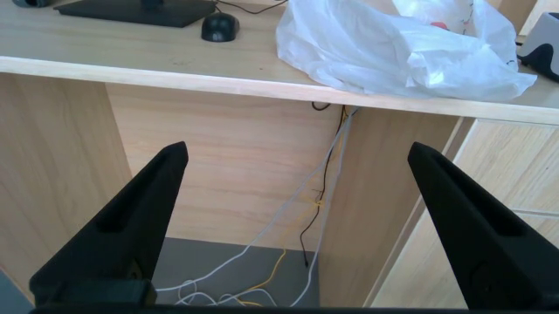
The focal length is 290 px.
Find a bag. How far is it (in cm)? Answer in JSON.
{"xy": [394, 44], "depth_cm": 24.2}
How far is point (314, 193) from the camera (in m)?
1.055
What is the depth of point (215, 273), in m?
1.161
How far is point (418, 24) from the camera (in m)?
0.229
